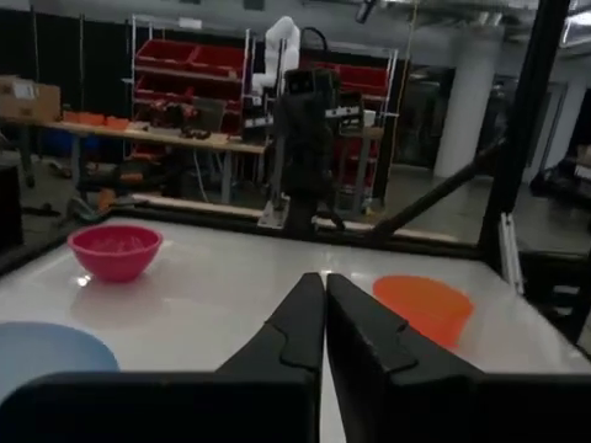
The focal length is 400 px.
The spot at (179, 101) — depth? 327.0 cm
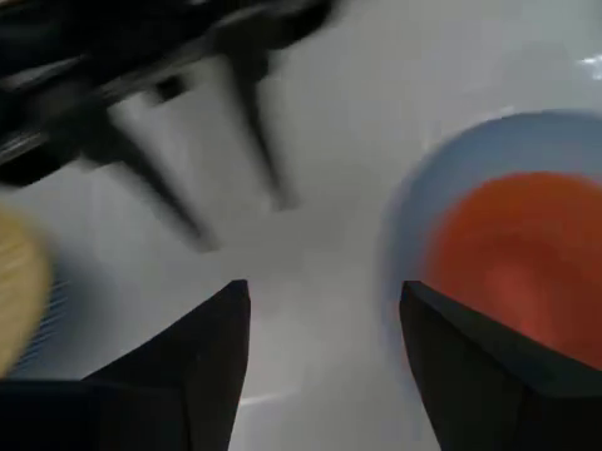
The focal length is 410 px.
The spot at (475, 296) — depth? 23.1 cm
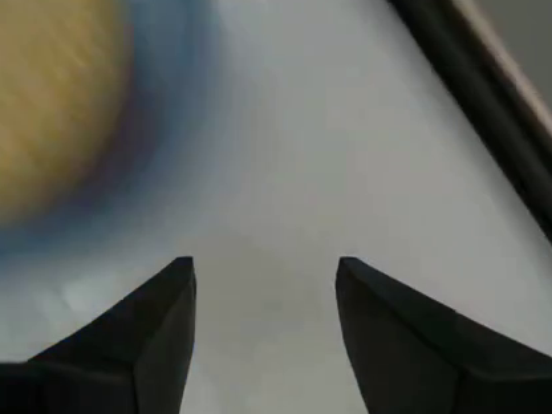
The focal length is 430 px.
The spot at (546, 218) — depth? 23.6 cm
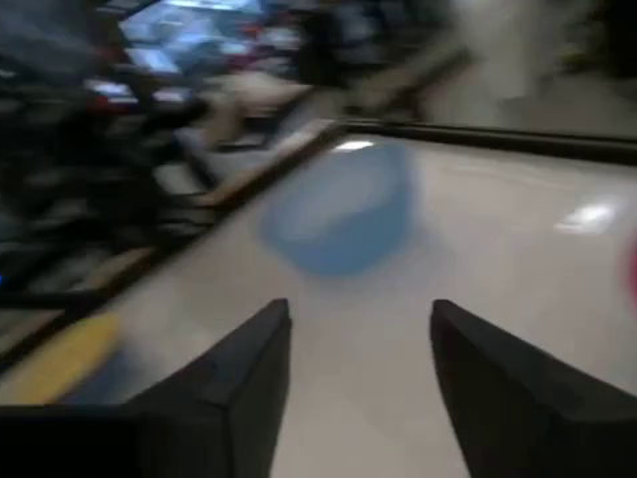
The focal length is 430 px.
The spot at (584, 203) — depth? 34.3 cm
